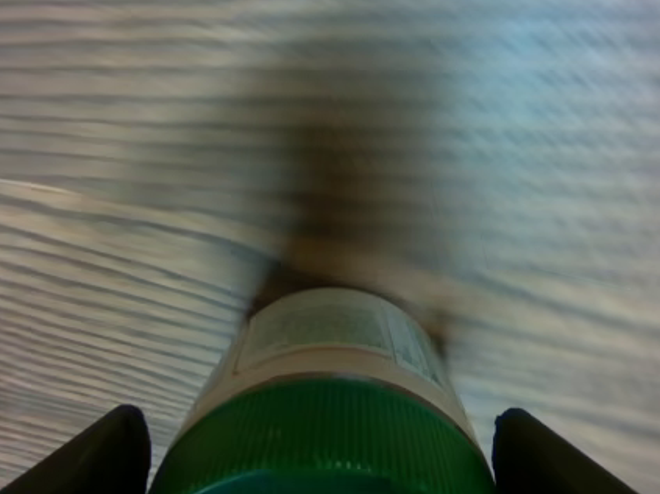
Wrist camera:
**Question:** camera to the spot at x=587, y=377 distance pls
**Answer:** approx. 14.5 cm

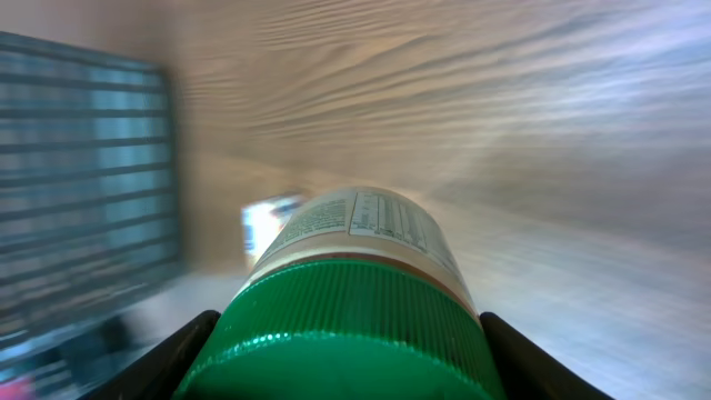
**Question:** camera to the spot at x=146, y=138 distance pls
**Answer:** approx. 48.4 cm

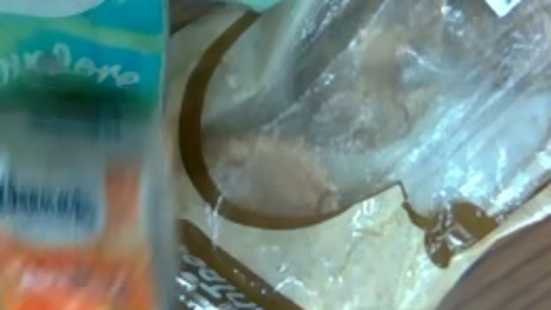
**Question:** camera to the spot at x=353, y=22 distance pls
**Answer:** approx. 19.9 cm

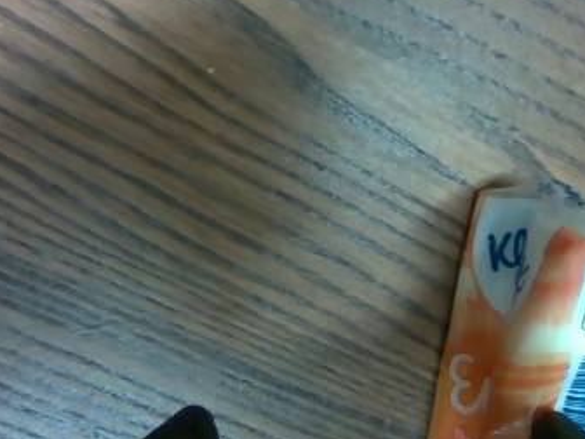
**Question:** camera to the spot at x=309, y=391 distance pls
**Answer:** approx. 12.9 cm

